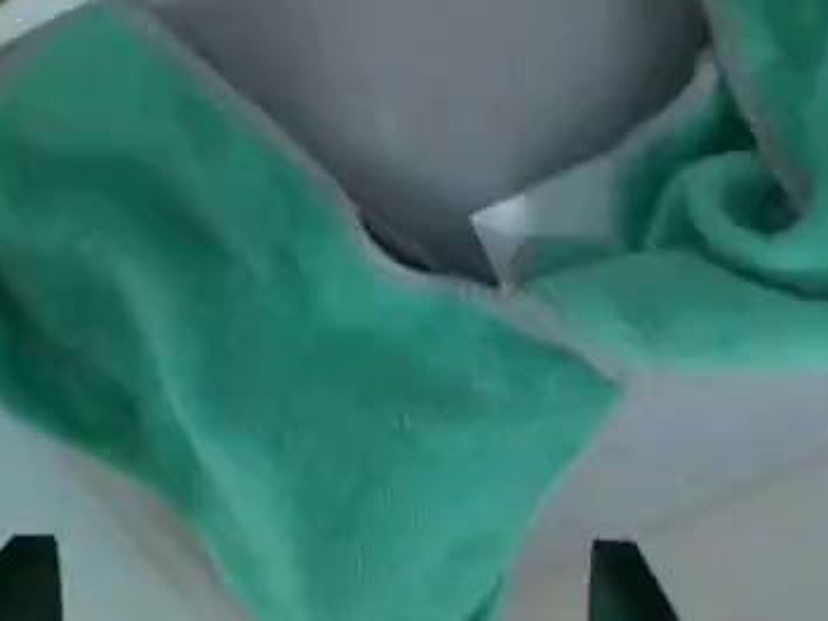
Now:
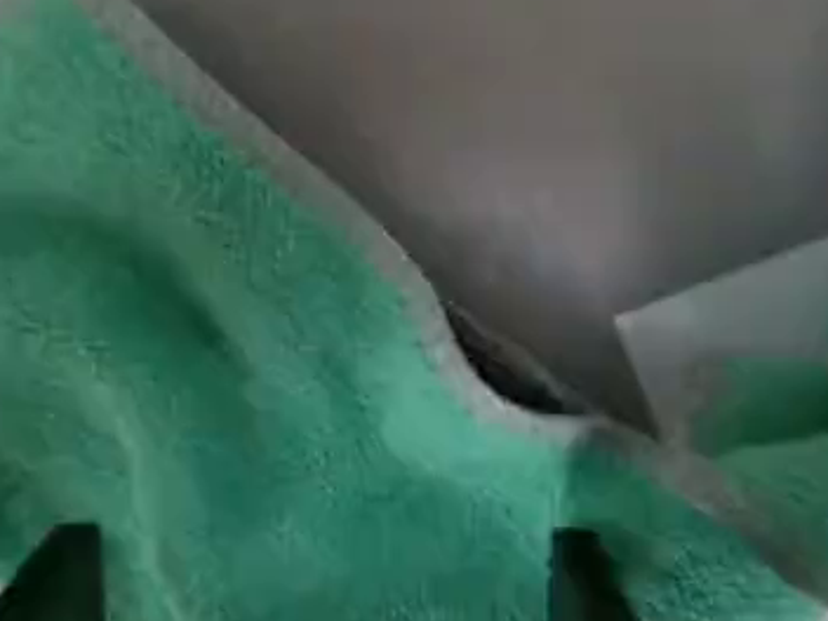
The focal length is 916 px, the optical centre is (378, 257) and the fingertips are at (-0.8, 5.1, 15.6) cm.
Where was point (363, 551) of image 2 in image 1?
[310, 377]
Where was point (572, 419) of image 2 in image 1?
[442, 276]
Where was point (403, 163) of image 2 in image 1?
[334, 120]
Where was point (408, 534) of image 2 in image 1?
[339, 360]
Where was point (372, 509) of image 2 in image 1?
[316, 348]
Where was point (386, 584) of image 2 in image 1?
[327, 397]
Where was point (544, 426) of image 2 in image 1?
[424, 281]
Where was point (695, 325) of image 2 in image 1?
[520, 219]
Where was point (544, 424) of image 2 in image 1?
[424, 280]
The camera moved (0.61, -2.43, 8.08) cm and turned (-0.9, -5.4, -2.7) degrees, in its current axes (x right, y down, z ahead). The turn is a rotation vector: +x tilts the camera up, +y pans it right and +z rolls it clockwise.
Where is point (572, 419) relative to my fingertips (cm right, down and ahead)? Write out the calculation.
Match in image 1: (442, 276)
Lens distortion: small
Without the rotation = (442, 276) rotated by (0.9, 5.4, 2.7) degrees = (529, 267)
Shift in y = 267 - 419 = -152 px
Pixels from centre = 267 - 257 = 10 px
Depth = (focal length * move down - pixels from centre * move ahead) / shift = (916 * (-2.43) - 10 * 8.08) / (-152) = (-2225.88 - 80.8) / (-152) = -2306.68 / (-152) = 15.2 cm
Right of the camera = (x - centre x) * depth / focal length = (572 - 378) * 15.2 / 916 = 3.2 cm
Down from the camera = (y - centre y) * depth / focal length = (419 - 257) * 15.2 / 916 = 2.7 cm
From the fingertips = (right, down, depth) - fingertips = (3.2, 2.7, 15.2) - (-0.8, 5.1, 15.6) = (4.0, -2.4, -0.4) cm
Between the fingers? no
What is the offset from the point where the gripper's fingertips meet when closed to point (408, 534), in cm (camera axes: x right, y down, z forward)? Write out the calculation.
Match in image 1: (339, 360)
Lens distortion: small
Without the rotation = (339, 360) rotated by (0.9, 5.4, 2.7) degrees = (421, 346)
Shift in y = 346 - 534 = -188 px
Pixels from centre = 346 - 257 = 89 px
Depth = (focal length * move down - pixels from centre * move ahead) / shift = (916 * (-2.43) - 89 * 8.08) / (-188) = (-2225.88 - 719.12) / (-188) = -2945 / (-188) = 15.7 cm
Right of the camera = (x - centre x) * depth / focal length = (408 - 378) * 15.7 / 916 = 0.5 cm
Down from the camera = (y - centre y) * depth / focal length = (534 - 257) * 15.7 / 916 = 4.7 cm
From the fingertips = (right, down, depth) - fingertips = (0.5, 4.7, 15.7) - (-0.8, 5.1, 15.6) = (1.3, -0.4, 0.1) cm
Between the fingers? yes
